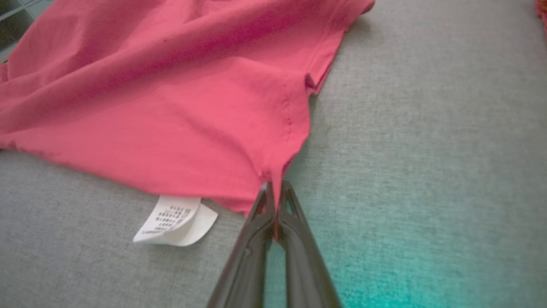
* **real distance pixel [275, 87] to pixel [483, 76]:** 12.3 centimetres.
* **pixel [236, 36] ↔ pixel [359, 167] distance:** 13.2 centimetres.
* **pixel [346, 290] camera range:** 8.0 centimetres.
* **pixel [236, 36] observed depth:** 15.6 centimetres.
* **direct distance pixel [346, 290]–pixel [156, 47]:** 19.1 centimetres.
